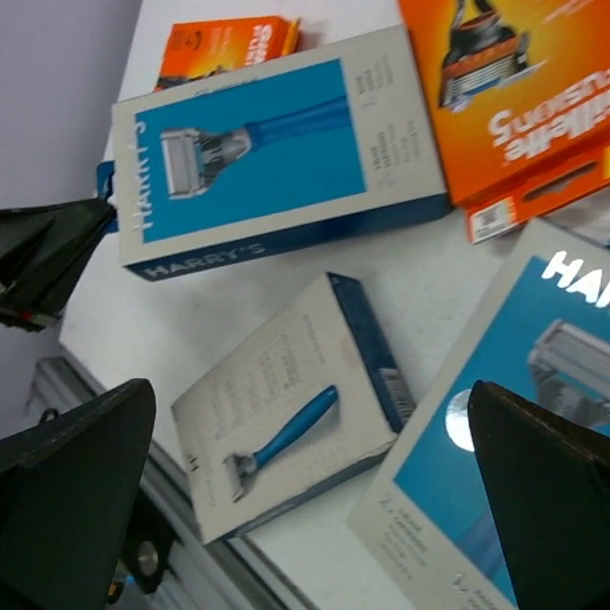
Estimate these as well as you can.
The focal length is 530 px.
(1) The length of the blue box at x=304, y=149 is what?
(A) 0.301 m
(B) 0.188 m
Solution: (B) 0.188 m
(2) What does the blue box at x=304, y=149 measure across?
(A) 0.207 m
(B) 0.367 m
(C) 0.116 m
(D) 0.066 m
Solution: (C) 0.116 m
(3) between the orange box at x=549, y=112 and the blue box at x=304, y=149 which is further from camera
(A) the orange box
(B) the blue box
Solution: (B) the blue box
